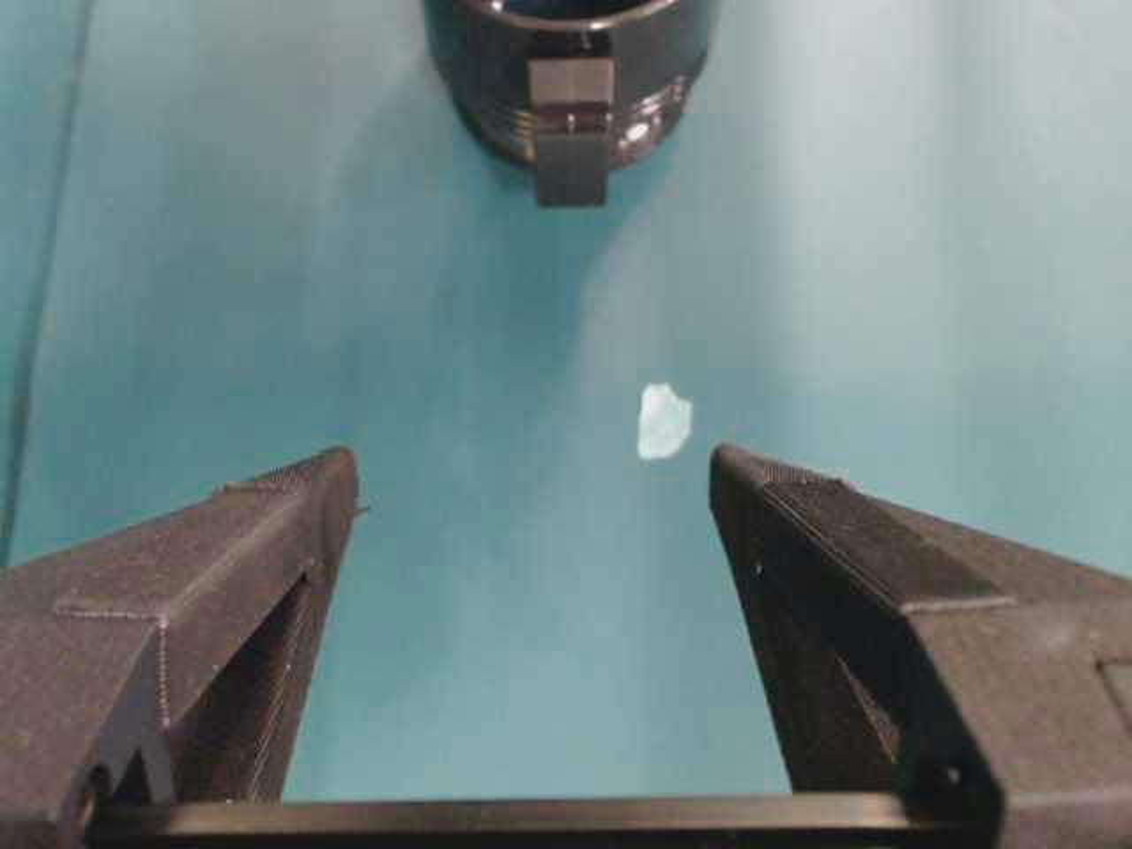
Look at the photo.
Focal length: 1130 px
What gripper opening do I need for the small pale scrap at x=662, y=421?
0.5 inches
